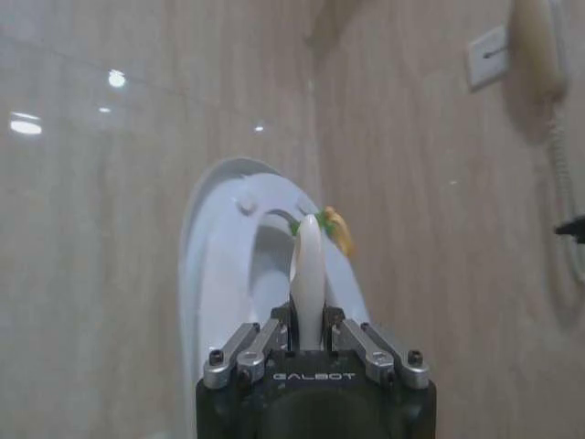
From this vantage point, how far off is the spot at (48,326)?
0.587 meters.

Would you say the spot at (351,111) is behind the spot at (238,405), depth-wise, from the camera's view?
Yes.

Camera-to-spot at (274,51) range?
Looks like 1.101 meters.

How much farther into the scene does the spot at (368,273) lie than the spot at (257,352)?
The spot at (368,273) is farther by 0.864 meters.

